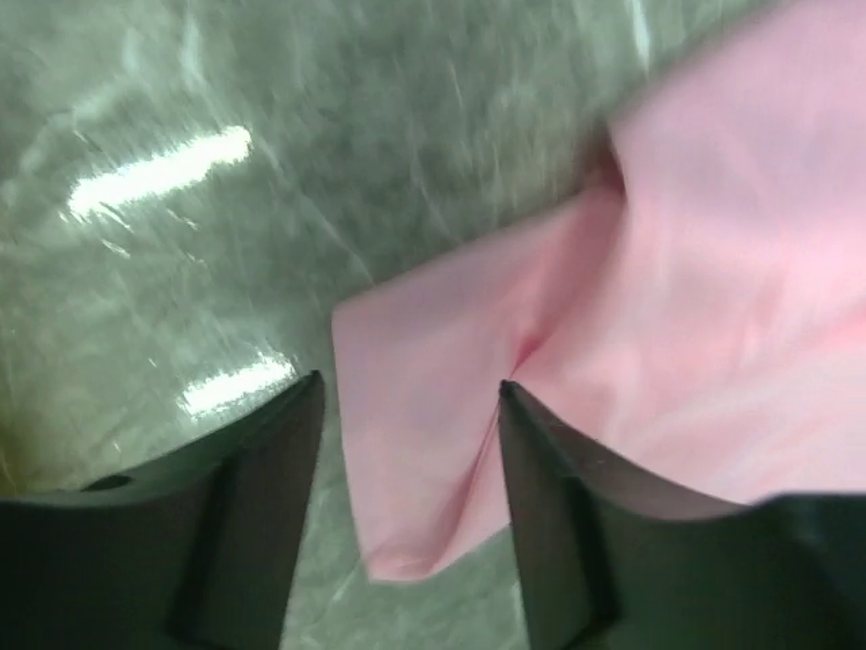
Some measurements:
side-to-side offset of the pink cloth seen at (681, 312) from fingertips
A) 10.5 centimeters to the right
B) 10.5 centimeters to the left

A)

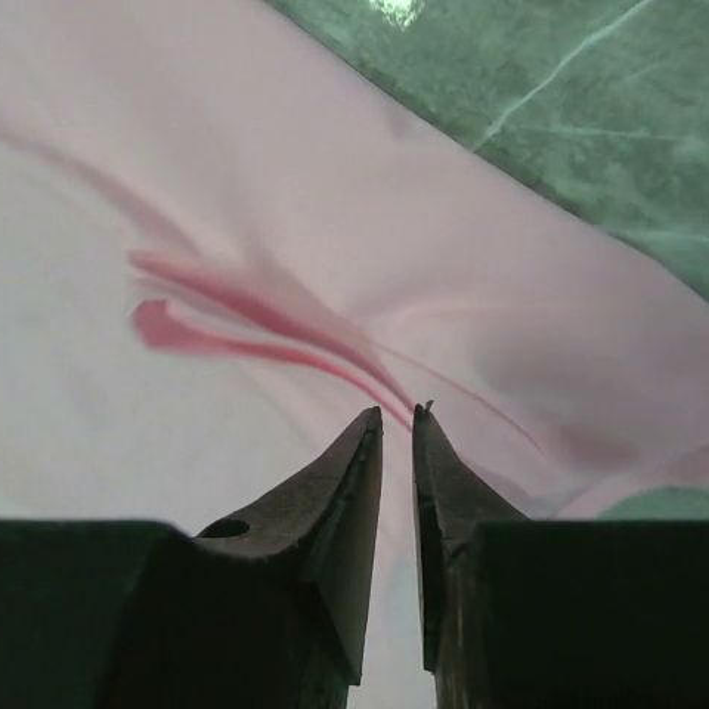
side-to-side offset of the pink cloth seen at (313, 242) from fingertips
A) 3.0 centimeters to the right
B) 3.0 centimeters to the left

B)

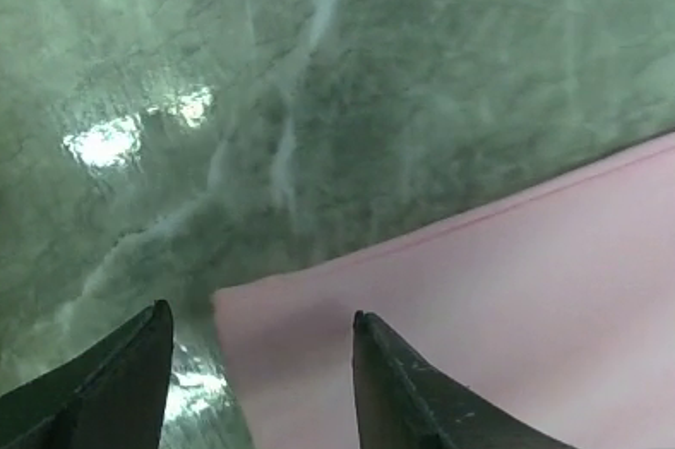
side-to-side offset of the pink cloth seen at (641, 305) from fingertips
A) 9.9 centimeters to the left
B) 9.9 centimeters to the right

B)

